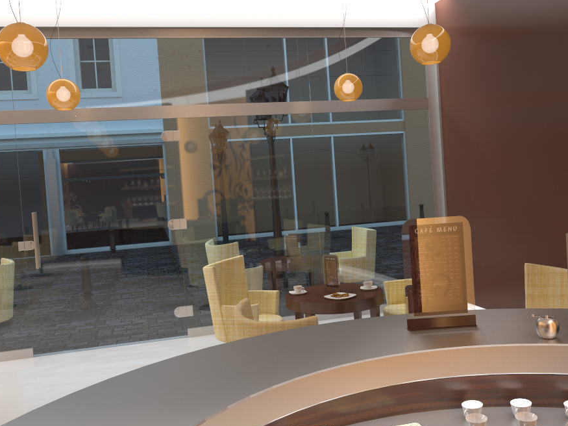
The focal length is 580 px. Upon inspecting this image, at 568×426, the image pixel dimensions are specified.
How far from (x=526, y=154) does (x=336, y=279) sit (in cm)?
228

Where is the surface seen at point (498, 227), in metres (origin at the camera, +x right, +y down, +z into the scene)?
(2.31, 0.16, 6.17)

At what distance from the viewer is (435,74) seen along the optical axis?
23.6 feet

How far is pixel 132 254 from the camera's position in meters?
6.46

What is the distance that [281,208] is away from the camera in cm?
683

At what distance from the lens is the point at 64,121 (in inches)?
245

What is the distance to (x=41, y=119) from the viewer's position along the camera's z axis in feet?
20.3

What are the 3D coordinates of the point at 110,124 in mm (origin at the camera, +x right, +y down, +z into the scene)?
(-1909, -977, 6355)

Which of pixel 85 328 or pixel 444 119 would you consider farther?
pixel 444 119

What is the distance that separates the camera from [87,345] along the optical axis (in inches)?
251

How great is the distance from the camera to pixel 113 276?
21.1 feet

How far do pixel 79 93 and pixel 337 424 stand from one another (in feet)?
14.3

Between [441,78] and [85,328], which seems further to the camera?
[441,78]

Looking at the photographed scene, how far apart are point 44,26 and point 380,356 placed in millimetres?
5634

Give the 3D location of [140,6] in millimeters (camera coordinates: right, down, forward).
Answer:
(-1574, -2269, 6296)

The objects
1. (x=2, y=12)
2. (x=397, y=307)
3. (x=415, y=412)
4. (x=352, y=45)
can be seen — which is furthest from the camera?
(x=352, y=45)

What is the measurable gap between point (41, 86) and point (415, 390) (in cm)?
549

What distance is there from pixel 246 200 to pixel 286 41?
6.37 ft

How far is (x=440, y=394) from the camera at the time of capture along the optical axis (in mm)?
2095

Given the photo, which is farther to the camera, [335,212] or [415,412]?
[335,212]

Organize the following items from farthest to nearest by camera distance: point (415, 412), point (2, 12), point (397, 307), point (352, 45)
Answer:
point (352, 45)
point (2, 12)
point (397, 307)
point (415, 412)

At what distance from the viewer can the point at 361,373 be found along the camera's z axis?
1.84 metres

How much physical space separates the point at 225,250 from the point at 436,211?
8.93ft
